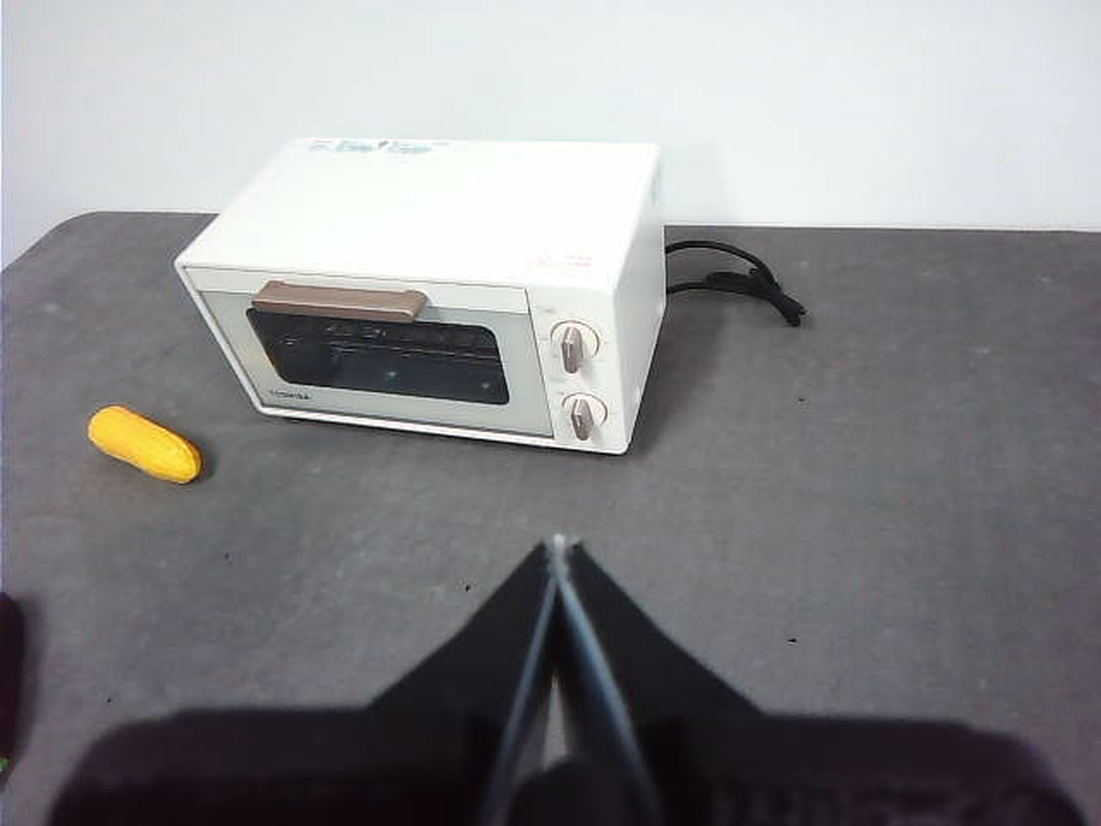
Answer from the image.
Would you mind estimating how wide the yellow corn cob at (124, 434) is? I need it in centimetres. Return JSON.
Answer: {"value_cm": 4.1}
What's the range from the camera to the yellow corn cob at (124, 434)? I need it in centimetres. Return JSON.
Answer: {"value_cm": 71.8}
